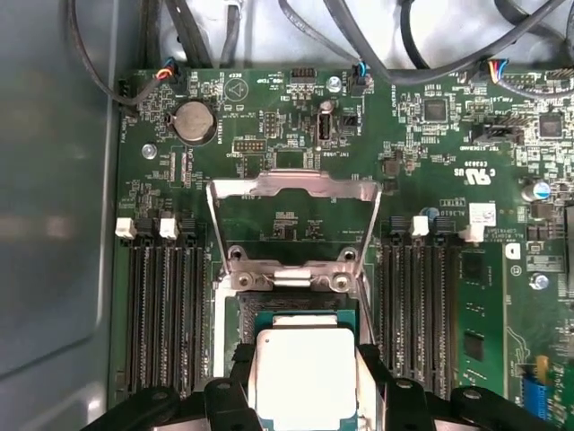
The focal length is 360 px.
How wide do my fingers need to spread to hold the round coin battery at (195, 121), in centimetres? 2.4
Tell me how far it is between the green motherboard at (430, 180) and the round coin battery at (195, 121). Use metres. 0.122
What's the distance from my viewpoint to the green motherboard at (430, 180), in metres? 0.178
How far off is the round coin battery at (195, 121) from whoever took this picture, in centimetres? 17.8
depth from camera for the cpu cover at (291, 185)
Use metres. 0.179
